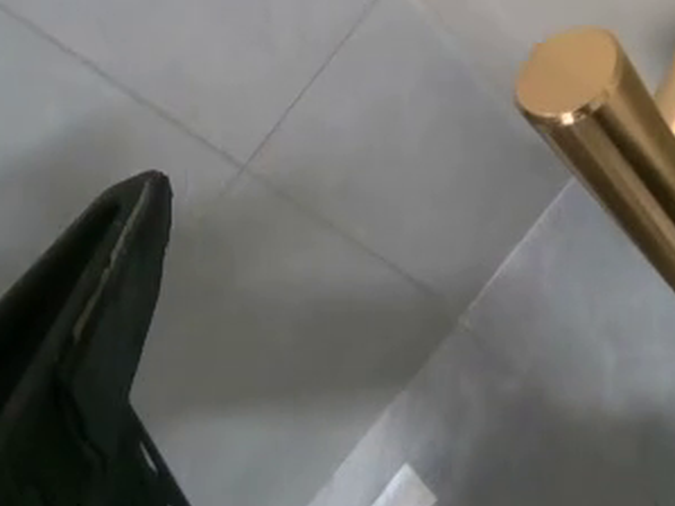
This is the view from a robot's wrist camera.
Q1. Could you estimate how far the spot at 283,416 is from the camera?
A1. It's roughly 87.1 cm from the lens.

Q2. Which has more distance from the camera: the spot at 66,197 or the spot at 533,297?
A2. My answer is the spot at 533,297.

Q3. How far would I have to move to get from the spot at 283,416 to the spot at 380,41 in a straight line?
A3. Around 46.0 cm, point to point.

